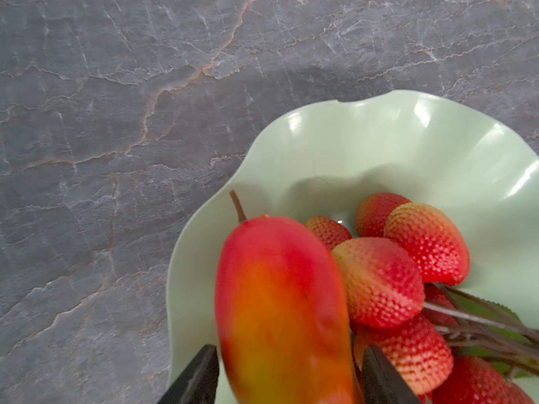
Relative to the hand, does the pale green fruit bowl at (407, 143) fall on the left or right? right
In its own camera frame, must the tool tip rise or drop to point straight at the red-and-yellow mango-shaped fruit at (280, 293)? up
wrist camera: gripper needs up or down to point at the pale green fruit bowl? up
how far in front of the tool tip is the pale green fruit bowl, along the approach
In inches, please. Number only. 3.5
